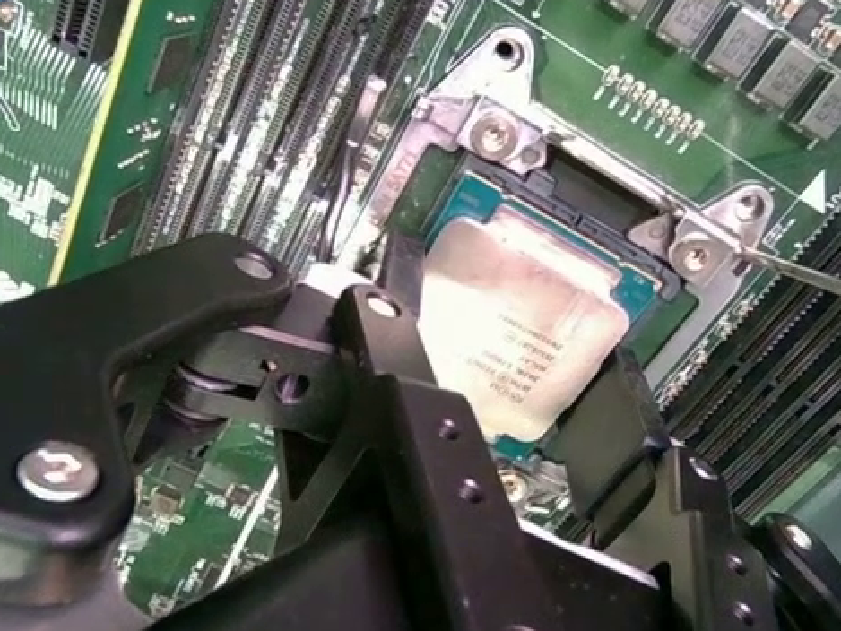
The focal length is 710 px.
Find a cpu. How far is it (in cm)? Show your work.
Position in the image: (529, 321)
Opposite edges: (422, 266), (595, 372)
Apparent size = √((595 − 422)² + (372 − 266)²) = 203 px
Actual size ≈ 4.4 cm
Distance from the camera = focal length × actual size ÷ apparent size = 710 × 4.4 ÷ 203 = 15.4 cm
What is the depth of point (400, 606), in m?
0.071
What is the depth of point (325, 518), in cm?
9.7
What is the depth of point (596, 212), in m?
0.143
